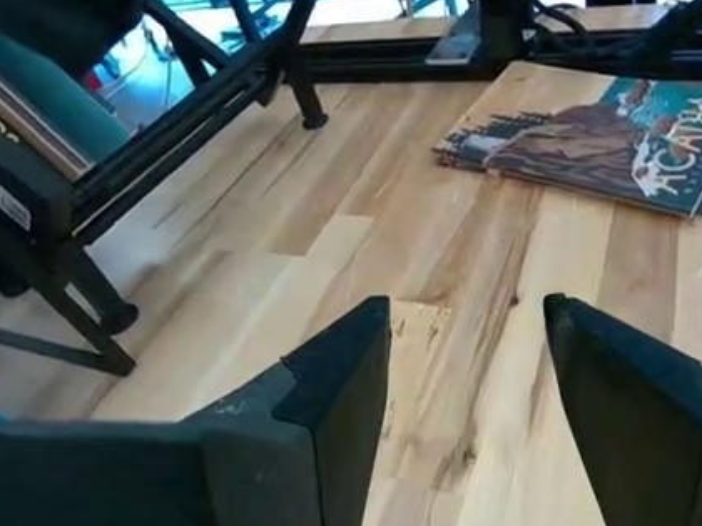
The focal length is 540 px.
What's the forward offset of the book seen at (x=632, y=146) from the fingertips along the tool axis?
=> 32.8 centimetres.
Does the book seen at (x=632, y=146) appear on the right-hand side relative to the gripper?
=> yep
